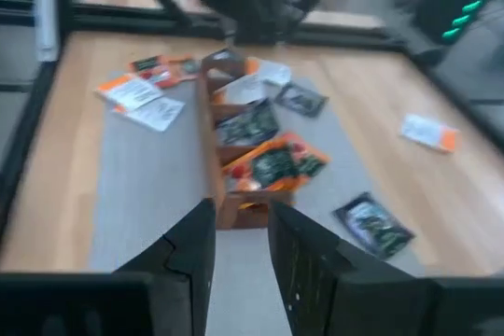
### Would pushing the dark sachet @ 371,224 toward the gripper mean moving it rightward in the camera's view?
No

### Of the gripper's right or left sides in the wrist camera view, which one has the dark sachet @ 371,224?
Right

